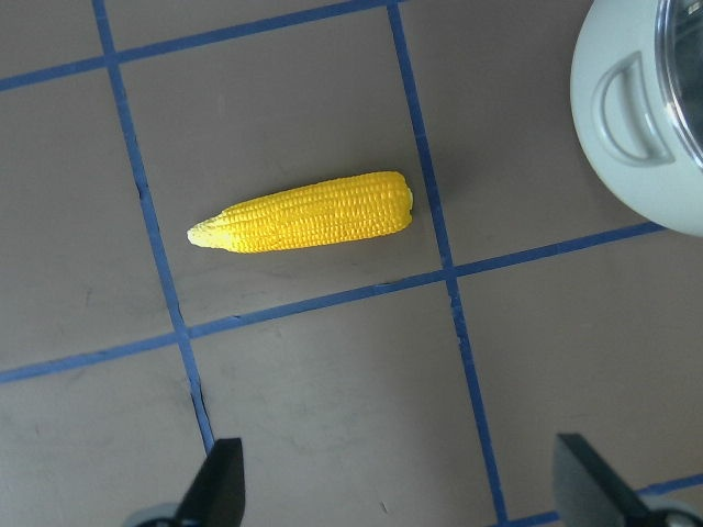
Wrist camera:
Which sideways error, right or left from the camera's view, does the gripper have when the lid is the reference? left
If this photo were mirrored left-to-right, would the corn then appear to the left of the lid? no
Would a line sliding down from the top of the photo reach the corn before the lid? no
